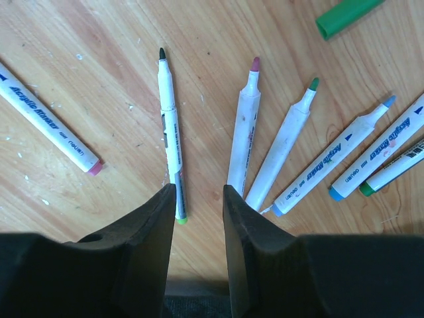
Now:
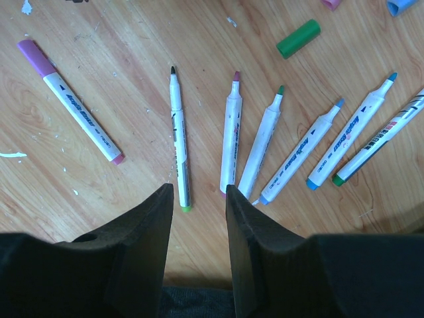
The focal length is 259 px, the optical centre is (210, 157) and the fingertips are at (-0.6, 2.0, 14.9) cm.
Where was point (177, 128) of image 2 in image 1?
[167, 132]
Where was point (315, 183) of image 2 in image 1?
[341, 194]
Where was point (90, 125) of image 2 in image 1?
[52, 127]
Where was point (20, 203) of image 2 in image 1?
out of view
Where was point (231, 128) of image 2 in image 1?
[245, 133]
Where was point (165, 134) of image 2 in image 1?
[155, 136]
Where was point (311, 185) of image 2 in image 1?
[334, 194]
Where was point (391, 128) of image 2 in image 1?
out of view
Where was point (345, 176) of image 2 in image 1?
[377, 186]
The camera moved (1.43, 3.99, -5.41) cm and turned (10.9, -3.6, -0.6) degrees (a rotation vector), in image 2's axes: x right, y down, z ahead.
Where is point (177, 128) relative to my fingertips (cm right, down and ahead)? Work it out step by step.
Same point in image 1: (167, 132)
Lens distortion: small
Corrected for the turn = (167, 132) rotated by (-10.9, 3.6, 0.6) degrees = (184, 181)
Disparity in y = 181 - 128 = 53 px
Pixels from centre = 181 - 157 = 24 px
Depth = (focal length * move down - pixels from centre * move ahead) / disparity = (259 * 3.99 - 24 * (-5.41)) / 53 = (1033.41 - (-129.84)) / 53 = 1163.25 / 53 = 21.9 cm
Right of the camera = (x - centre x) * depth / focal length = (177 - 210) * 21.9 / 259 = -2.8 cm
Down from the camera = (y - centre y) * depth / focal length = (128 - 157) * 21.9 / 259 = -2.5 cm
Offset = (right, down, depth) - fingertips = (-2.8, -2.5, 21.9) - (-0.6, 2.0, 14.9) = (-2.2, -4.5, 7.0) cm
Between the fingers? no
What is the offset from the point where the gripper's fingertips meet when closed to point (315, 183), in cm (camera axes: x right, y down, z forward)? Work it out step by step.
Same point in image 1: (341, 194)
Lens distortion: small
Corrected for the turn = (341, 194) rotated by (-10.9, 3.6, 0.6) degrees = (369, 250)
Disparity in y = 250 - 183 = 67 px
Pixels from centre = 250 - 157 = 93 px
Depth = (focal length * move down - pixels from centre * move ahead) / disparity = (259 * 3.99 - 93 * (-5.41)) / 67 = (1033.41 - (-503.13)) / 67 = 1536.54 / 67 = 22.9 cm
Right of the camera: about 9.4 cm
Down from the camera: about 2.4 cm
Offset = (right, down, depth) - fingertips = (9.4, 2.4, 22.9) - (-0.6, 2.0, 14.9) = (10.0, 0.4, 8.0) cm
Between the fingers? no
